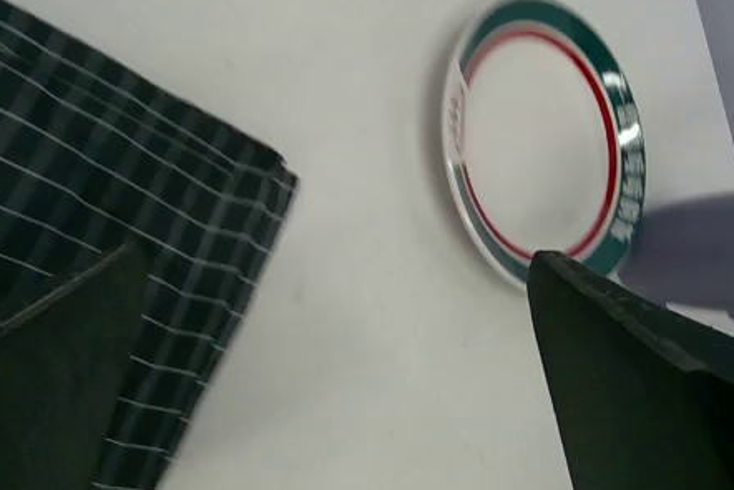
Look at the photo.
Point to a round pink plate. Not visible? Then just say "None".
None
Determine the left-right offset of the plate at (542, 137) from the fingertips. (in centimetres)
Not visible? Then just say "None".
right 12.9 centimeters
